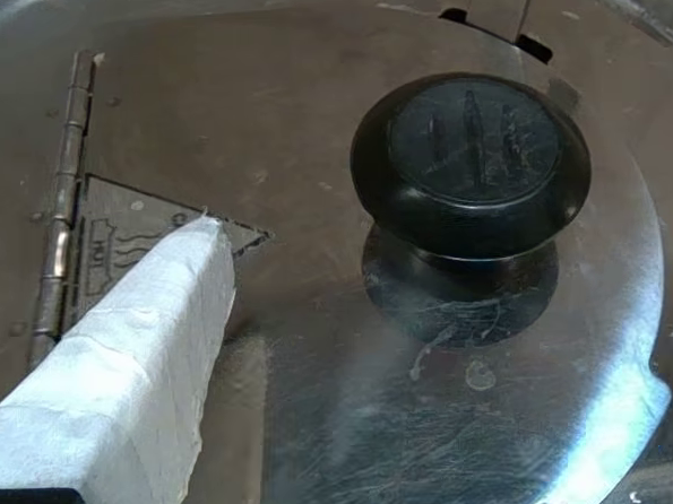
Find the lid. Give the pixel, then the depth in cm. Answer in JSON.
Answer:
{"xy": [396, 454], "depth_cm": 12.6}

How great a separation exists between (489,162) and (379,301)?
1.36 inches

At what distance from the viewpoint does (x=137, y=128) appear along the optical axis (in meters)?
0.171

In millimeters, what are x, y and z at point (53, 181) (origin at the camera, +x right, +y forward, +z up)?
(-58, 164, 15)

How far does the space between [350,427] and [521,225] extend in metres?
0.046

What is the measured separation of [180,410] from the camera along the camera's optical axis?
10.5 cm

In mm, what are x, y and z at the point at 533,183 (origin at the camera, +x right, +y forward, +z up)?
(34, 124, 12)

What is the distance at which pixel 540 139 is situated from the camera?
0.421 feet

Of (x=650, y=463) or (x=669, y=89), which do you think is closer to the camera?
(x=650, y=463)

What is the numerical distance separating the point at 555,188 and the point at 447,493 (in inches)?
2.19

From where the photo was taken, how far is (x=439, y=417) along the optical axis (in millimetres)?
129

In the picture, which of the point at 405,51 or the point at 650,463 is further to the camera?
the point at 405,51

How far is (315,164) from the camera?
161 mm

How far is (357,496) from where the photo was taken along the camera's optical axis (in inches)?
4.82

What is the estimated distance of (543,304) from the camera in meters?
0.139

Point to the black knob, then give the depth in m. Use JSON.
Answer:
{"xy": [468, 161], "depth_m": 0.127}

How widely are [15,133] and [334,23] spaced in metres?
0.077

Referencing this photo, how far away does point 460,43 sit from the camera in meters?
0.179
